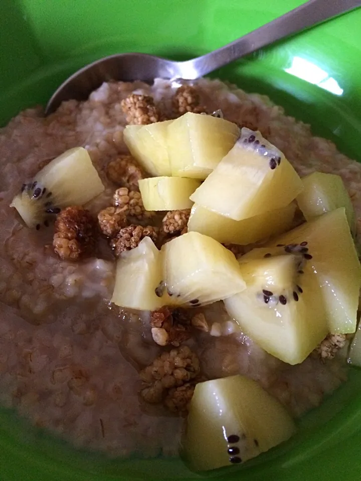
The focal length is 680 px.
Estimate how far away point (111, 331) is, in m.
0.177
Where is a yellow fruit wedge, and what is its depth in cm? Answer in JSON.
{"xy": [280, 303], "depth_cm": 16.4}
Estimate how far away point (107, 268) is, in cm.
18.0
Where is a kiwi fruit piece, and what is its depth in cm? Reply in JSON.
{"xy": [58, 188], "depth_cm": 18.8}
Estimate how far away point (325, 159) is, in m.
0.213
